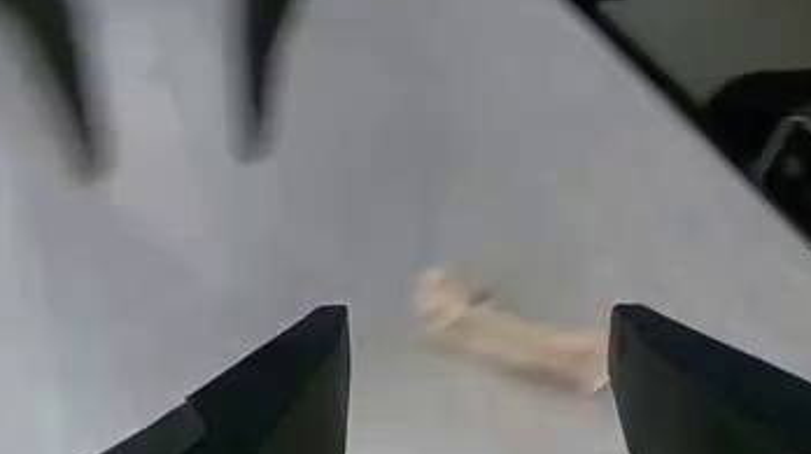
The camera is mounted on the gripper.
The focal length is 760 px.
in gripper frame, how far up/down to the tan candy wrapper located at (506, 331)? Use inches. 3.2 in down.
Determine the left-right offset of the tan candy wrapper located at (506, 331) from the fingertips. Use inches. 1.0 in to the right.
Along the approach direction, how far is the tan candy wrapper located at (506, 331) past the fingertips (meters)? 0.159 m.
